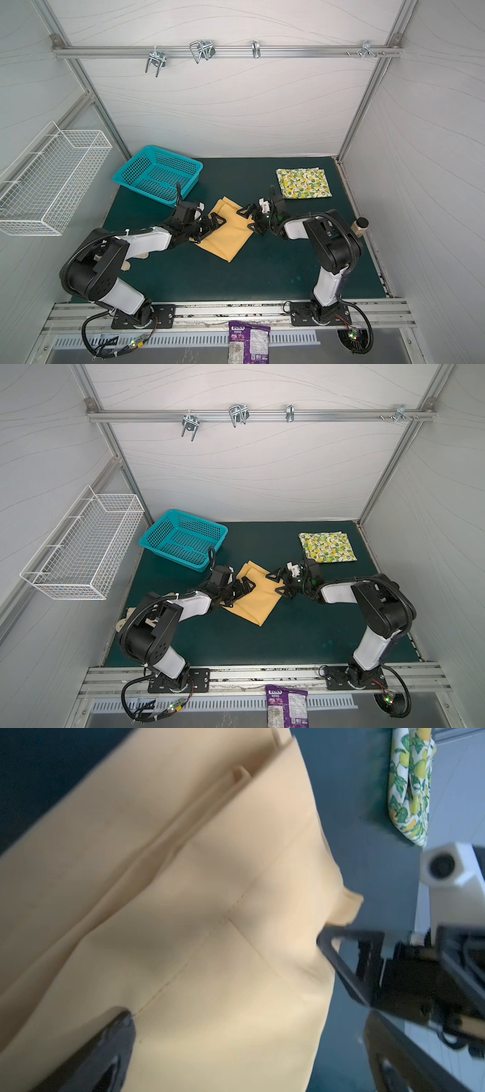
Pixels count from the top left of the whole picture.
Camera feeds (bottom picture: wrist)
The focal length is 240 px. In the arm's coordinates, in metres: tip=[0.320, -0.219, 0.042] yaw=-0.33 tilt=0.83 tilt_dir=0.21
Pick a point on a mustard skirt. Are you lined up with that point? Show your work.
Mustard skirt: pixel (205, 907)
Going straight down, the gripper lands at: (196, 996)
Gap right in the picture ≈ 0.007 m
Gap up in the picture ≈ 0.041 m
Picture right, in the arm's axes = (cos(yaw), sin(yaw)) = (cos(-0.33), sin(-0.33)) = (0.946, -0.324)
Picture up, in the arm's axes = (-sin(yaw), cos(yaw)) = (0.324, 0.946)
Move = gap right × picture right + gap up × picture up = 0.007 × (0.946, -0.324) + 0.041 × (0.324, 0.946) = (0.020, 0.037) m
Goal = tip + move = (0.320, -0.219) + (0.020, 0.037) = (0.340, -0.182) m
Distance to move = √(0.020² + 0.037²) = 0.042 m
Lined up (within 0.02 m)? 0.042 ≥ 0.02, so no
